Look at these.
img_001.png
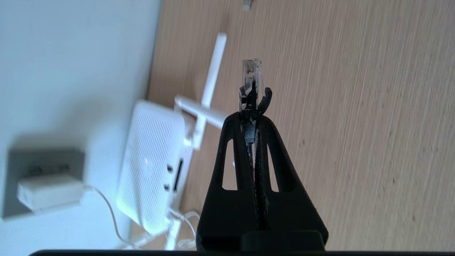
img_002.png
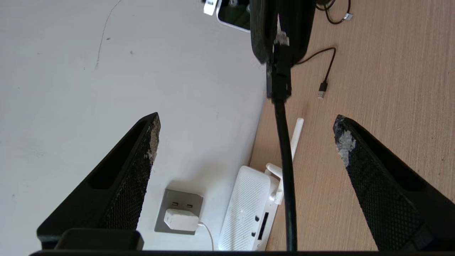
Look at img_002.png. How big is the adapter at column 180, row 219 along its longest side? I'd guess 7.1 cm.
